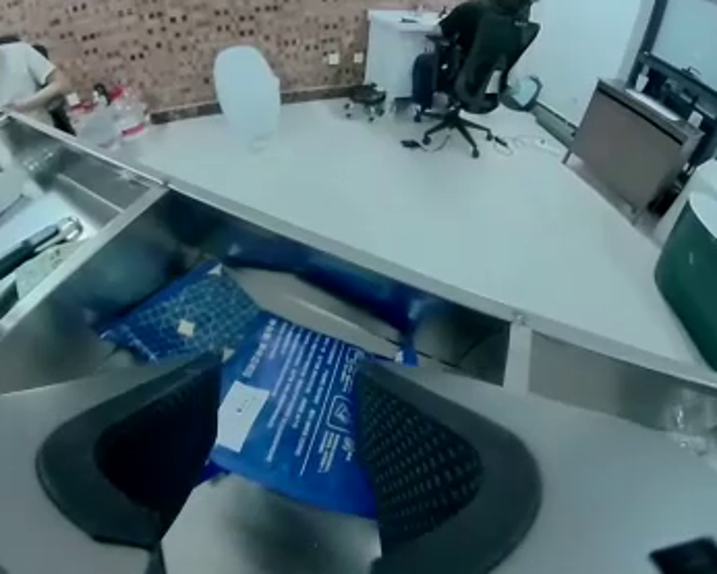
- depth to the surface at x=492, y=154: 268 centimeters.
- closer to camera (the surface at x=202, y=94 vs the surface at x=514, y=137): The surface at x=202, y=94.
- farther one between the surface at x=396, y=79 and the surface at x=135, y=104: The surface at x=396, y=79.
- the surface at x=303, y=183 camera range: 217 centimeters.
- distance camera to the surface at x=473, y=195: 232 centimeters.
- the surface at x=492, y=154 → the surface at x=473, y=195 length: 71 centimeters.
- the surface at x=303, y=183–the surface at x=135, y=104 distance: 164 centimeters.
